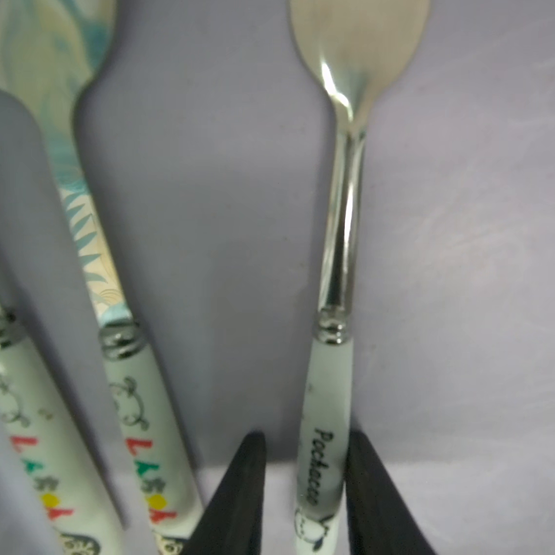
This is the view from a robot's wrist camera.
In tool terms, how much left/right and up/down until the tool tip points at the fork @ (x=338, y=253)? Answer in m. No need to be exact.

Right by 0.01 metres, up by 0.06 metres.

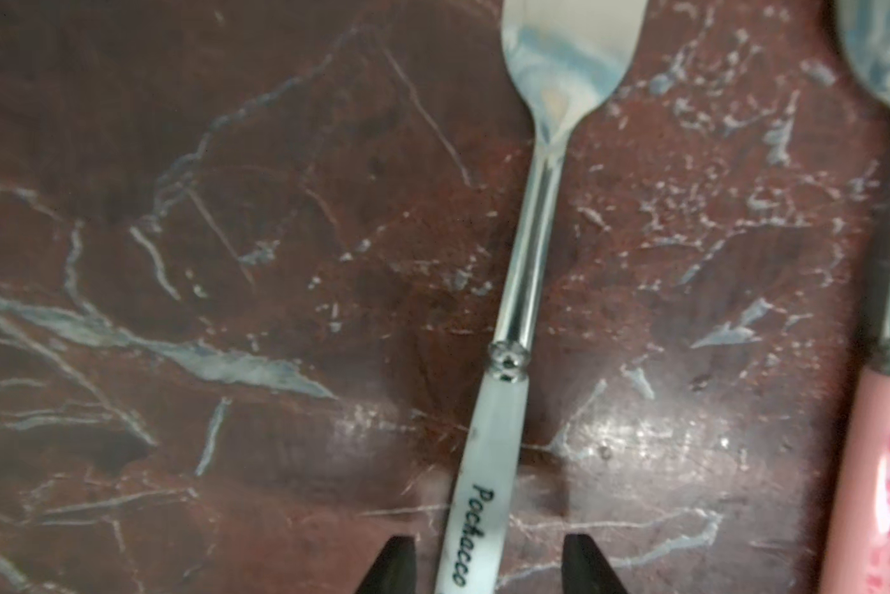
In tool terms, how much left/right and up/down until the tool tip points at the fork @ (x=529, y=259)? Answer in m. No need to be exact.

Right by 0.01 metres, up by 0.06 metres.

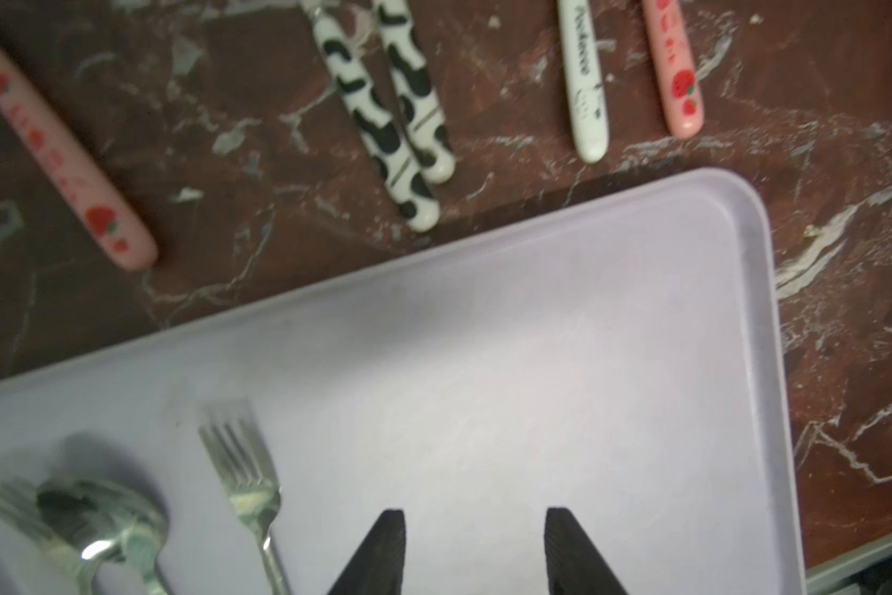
In tool terms, how much left/right and up/down until the tool tip points at the spoon @ (x=101, y=528)? Answer in m. No need to be exact.

Left by 0.15 metres, down by 0.05 metres.

